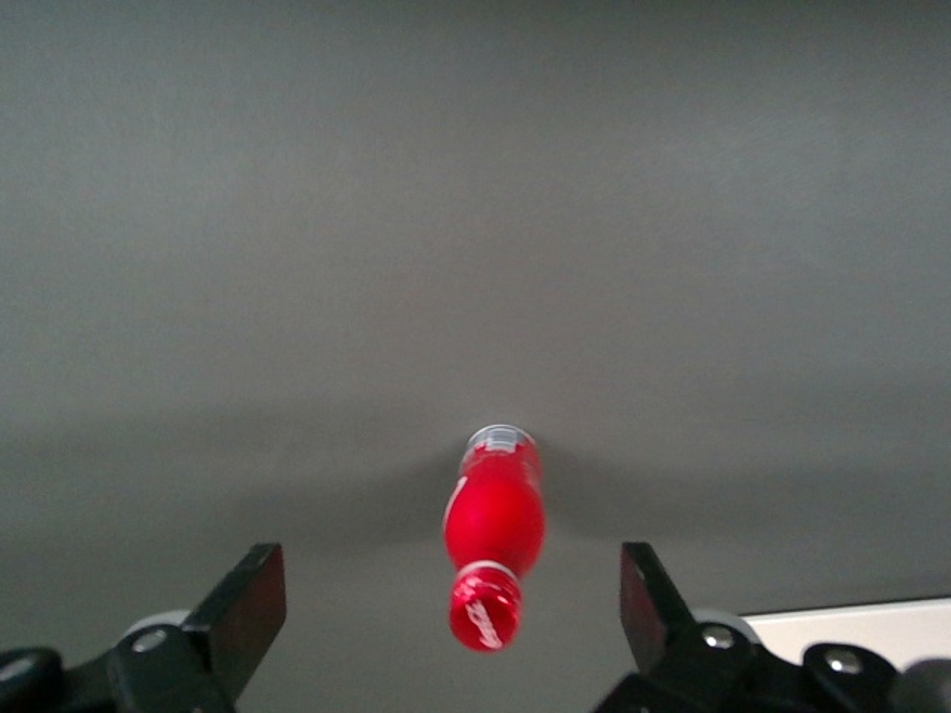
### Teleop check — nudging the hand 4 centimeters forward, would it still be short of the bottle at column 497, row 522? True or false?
true

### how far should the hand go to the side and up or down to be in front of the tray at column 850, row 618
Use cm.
right: 26.6 centimeters and down: 16.0 centimeters

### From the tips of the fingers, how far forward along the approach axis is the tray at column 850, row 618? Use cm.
22.4 centimeters

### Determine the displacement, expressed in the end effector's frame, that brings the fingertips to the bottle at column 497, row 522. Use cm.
right: 1.6 centimeters, down: 3.6 centimeters and forward: 10.3 centimeters

